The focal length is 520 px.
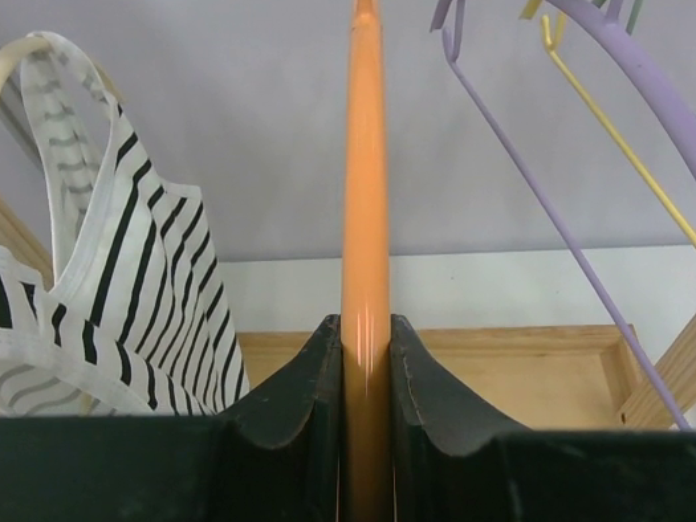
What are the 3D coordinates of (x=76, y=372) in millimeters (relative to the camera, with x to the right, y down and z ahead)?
(-105, 43, 202)

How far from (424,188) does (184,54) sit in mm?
328

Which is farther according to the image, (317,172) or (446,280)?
(446,280)

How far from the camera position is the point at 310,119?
607 millimetres

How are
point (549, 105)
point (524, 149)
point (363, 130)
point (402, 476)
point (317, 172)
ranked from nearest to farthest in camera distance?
1. point (402, 476)
2. point (363, 130)
3. point (549, 105)
4. point (524, 149)
5. point (317, 172)

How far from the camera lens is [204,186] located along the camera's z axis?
699mm

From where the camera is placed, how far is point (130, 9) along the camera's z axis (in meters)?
0.515

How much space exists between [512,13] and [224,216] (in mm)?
452

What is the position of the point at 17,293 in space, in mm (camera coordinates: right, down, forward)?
(-119, 12, 188)

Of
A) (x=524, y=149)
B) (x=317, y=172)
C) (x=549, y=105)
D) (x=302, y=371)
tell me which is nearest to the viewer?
(x=302, y=371)

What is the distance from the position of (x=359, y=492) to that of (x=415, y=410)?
3.1cm

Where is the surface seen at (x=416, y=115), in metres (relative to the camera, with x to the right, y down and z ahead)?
(0.080, -0.167, 0.594)

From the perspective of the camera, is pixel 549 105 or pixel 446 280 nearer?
pixel 549 105

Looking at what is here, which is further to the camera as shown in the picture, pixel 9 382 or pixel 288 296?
pixel 288 296

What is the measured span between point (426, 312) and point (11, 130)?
54.2 centimetres

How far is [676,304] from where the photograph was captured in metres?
0.673

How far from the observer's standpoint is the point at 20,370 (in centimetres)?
19.4

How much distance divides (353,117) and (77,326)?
0.500ft

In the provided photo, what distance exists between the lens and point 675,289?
2.257ft

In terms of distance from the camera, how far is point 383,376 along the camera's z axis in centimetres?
11.3

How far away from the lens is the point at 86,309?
0.893 ft

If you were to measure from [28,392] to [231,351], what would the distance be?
0.858ft

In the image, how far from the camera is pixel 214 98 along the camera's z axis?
591 millimetres
